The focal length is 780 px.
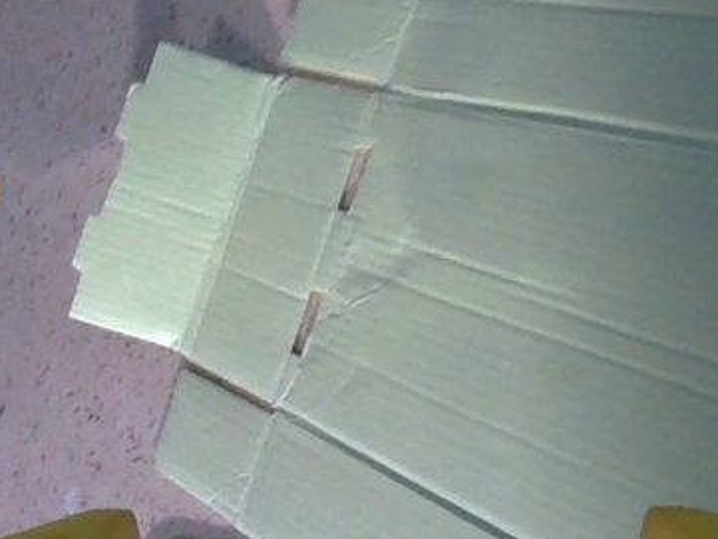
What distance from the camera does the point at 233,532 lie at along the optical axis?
239mm

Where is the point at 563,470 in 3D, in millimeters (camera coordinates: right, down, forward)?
(48, 47, 181)

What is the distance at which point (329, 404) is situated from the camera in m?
0.226

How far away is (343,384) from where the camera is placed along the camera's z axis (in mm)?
224

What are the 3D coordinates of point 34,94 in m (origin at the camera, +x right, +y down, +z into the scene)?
(-0.149, -0.081, 0.360)

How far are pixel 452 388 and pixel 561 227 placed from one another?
0.050 m

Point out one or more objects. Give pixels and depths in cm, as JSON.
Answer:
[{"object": "sheet", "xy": [631, 271], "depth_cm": 18.0}]

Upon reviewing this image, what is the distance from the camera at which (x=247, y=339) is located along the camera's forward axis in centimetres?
24.9

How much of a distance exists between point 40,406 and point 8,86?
16.2 centimetres

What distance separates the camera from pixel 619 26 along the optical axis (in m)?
0.192

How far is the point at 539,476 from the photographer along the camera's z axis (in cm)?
18.4

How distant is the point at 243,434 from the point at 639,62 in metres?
0.156

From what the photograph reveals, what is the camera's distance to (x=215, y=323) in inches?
10.19

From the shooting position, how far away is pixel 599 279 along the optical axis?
18.4 cm

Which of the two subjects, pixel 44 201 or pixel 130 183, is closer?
pixel 130 183

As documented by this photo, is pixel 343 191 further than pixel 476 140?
Yes

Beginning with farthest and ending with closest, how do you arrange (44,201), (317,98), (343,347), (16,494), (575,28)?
1. (44,201)
2. (16,494)
3. (317,98)
4. (343,347)
5. (575,28)
